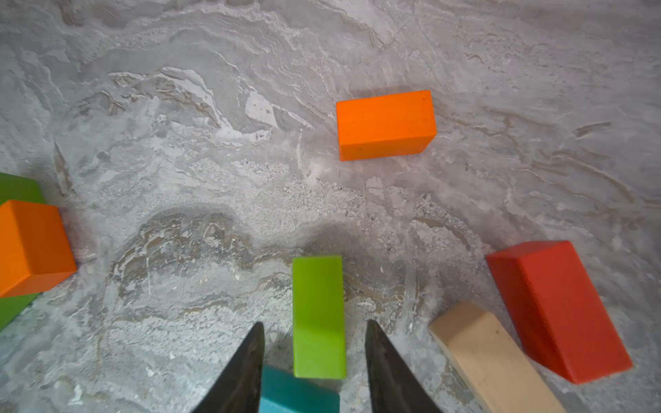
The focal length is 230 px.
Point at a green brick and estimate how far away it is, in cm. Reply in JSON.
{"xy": [320, 350], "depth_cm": 13.1}
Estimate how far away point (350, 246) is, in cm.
16.5
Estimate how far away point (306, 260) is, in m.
0.140
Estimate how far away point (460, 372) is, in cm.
13.2
